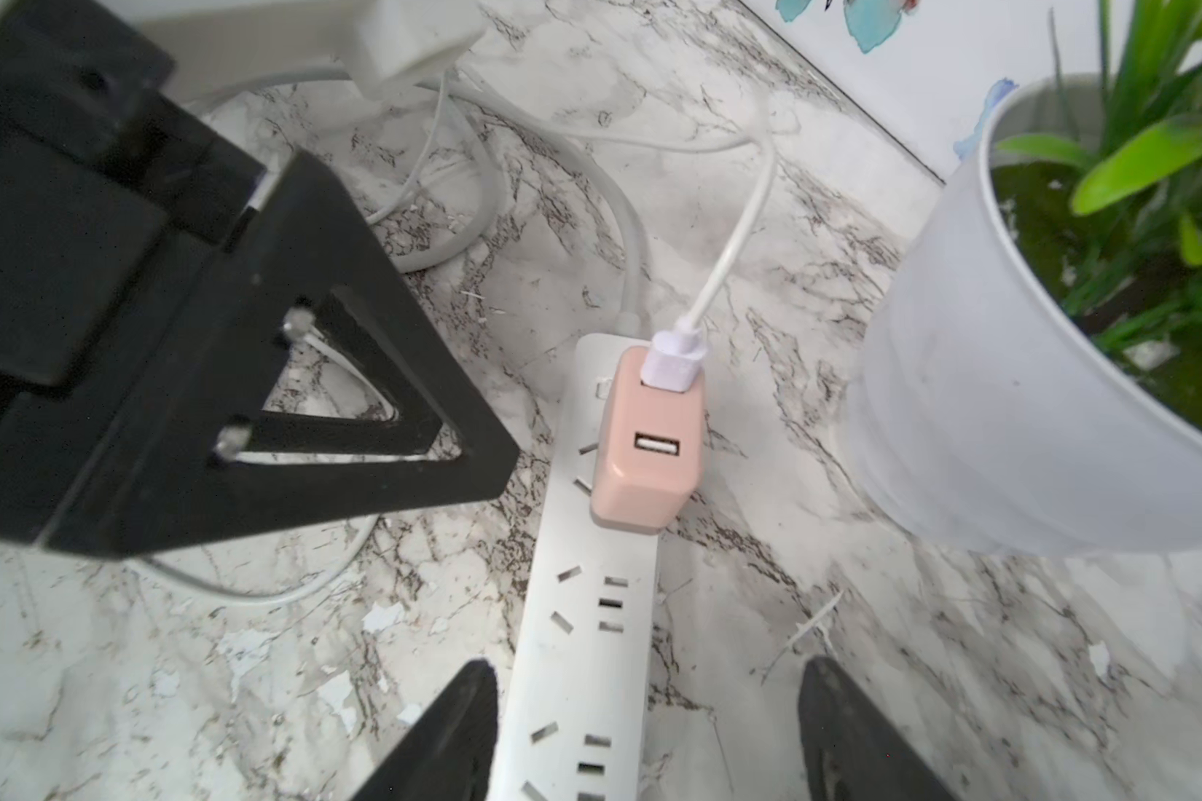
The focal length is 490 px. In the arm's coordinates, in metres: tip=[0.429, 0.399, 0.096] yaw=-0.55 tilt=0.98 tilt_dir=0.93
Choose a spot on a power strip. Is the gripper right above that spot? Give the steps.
Power strip: at (576, 703)
Where the gripper would land: (613, 695)
Gap right in the picture ≈ -0.011 m
Gap up in the picture ≈ -0.002 m
Picture right, in the arm's axes = (cos(yaw), sin(yaw)) = (cos(-0.55), sin(-0.55)) = (0.853, -0.523)
Picture up, in the arm's axes = (-sin(yaw), cos(yaw)) = (0.523, 0.853)
Move = gap right · picture right + gap up · picture up = -0.011 · (0.853, -0.523) + (-0.002) · (0.523, 0.853) = (-0.010, 0.004) m
Target = tip + move = (0.429, 0.399) + (-0.010, 0.004) = (0.419, 0.403) m
Length of the move = √((-0.010)² + 0.004²) = 0.011 m
Lined up (within 0.02 m)? 0.011 < 0.02, so yes
